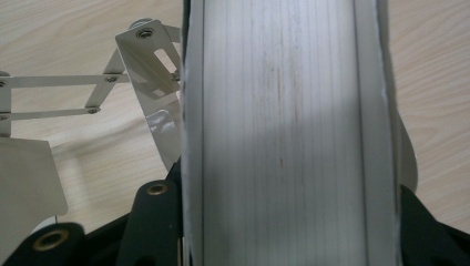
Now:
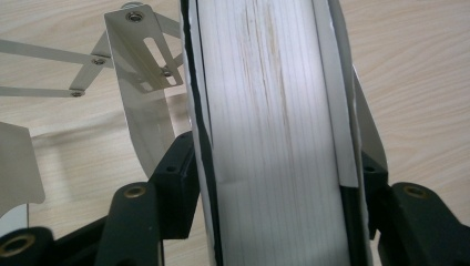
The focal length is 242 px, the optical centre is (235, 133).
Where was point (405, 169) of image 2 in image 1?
[425, 149]
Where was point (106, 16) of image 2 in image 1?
[117, 37]
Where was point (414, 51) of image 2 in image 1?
[431, 24]
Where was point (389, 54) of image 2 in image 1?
[404, 31]
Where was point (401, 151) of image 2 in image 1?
[422, 132]
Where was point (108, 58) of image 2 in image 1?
[119, 74]
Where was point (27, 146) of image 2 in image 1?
[48, 163]
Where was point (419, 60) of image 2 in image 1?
[437, 33]
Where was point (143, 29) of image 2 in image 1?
[153, 43]
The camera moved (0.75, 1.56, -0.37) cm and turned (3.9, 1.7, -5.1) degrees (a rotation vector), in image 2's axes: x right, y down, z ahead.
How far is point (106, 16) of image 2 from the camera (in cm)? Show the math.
In image 1: (117, 37)
Lens distortion: small
Corrected for the turn = (117, 37) rotated by (-3.9, -1.7, 5.1) degrees = (119, 44)
Disparity in y = 44 - 16 = 28 px
Pixels from centre = 44 - 133 = -89 px
Depth = (focal length × move down - pixels from centre × move ahead) / disparity = (242 × 1.56 - (-89) × (-0.37)) / 28 = (377.52 - 32.93) / 28 = 344.59 / 28 = 12.3 cm
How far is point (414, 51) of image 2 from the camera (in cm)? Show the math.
In image 1: (431, 24)
Lens distortion: small
Corrected for the turn = (431, 24) rotated by (-3.9, -1.7, 5.1) degrees = (422, 62)
Disparity in y = 62 - 51 = 11 px
Pixels from centre = 62 - 133 = -71 px
Depth = (focal length × move down - pixels from centre × move ahead) / disparity = (242 × 1.56 - (-71) × (-0.37)) / 11 = (377.52 - 26.27) / 11 = 351.25 / 11 = 31.9 cm
